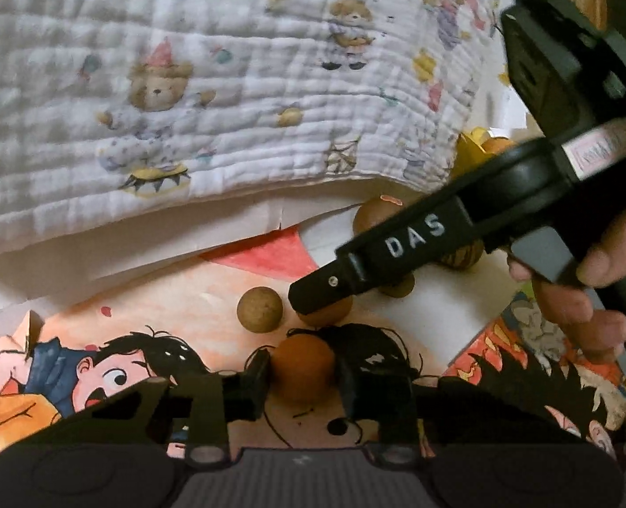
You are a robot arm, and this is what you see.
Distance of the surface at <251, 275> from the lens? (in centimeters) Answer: It's about 22.3 cm away.
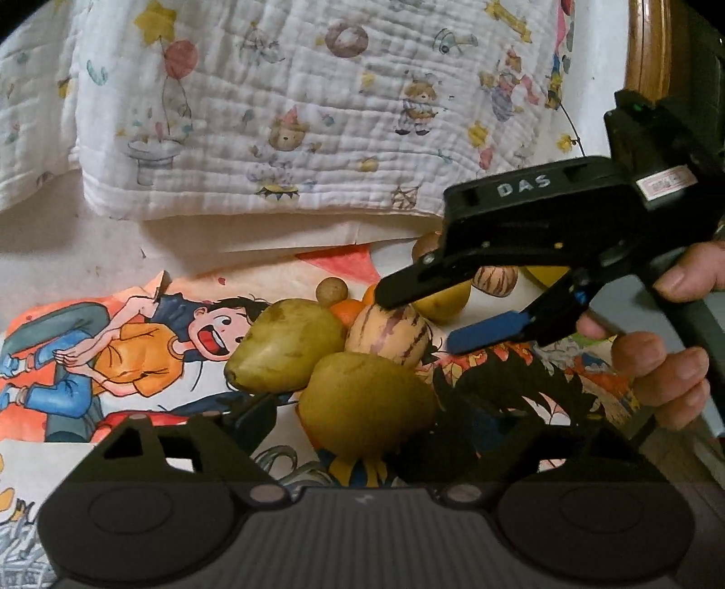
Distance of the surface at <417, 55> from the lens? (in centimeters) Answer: It's about 22.7 cm away.
